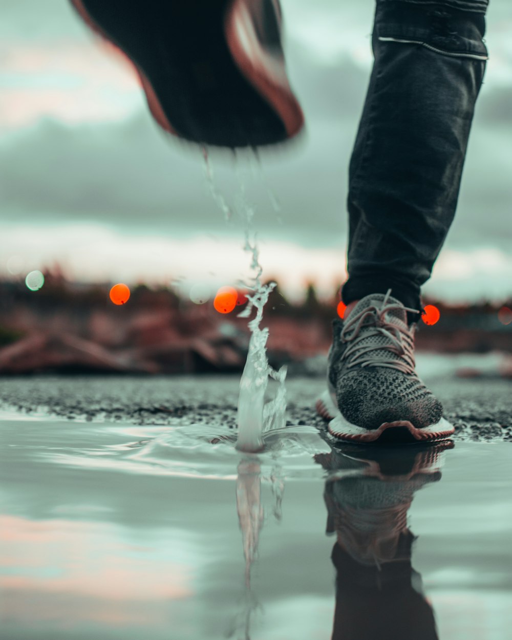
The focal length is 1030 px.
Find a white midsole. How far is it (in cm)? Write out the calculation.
Pixel: (356, 430)
Endpoints: (329, 413), (452, 431)
Size in pixels = √((452 - 329)² + (431 - 413)²) = 124 px
Real size ≈ 11.3 cm
Depth = focal length × real size / size in pixels = 1030 × 11.3 / 124 = 93.9 cm
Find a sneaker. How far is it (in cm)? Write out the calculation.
Pixel: (379, 378)
Endpoints: (360, 300), (394, 441)
Size in pixels = √((394 - 360)² + (441 - 300)²) = 145 px
Real size ≈ 13.3 cm
Depth = focal length × real size / size in pixels = 1030 × 13.3 / 145 = 94.5 cm
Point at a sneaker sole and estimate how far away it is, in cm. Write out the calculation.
Pixel: (383, 430)
Endpoints: (317, 411), (447, 437)
Size in pixels = √((447 - 317)² + (437 - 411)²) = 133 px
Real size ≈ 11.8 cm
Depth = focal length × real size / size in pixels = 1030 × 11.8 / 133 = 91.4 cm
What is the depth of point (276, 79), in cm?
102.8
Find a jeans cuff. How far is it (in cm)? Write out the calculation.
Pixel: (383, 287)
Endpoints: (344, 283), (420, 300)
Size in pixels = √((420 - 344)² + (300 - 283)²) = 78 px
Real size ≈ 7.6 cm
Depth = focal length × real size / size in pixels = 1030 × 7.6 / 78 = 100.4 cm
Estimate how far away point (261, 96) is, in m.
1.037
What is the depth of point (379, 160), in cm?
98.5
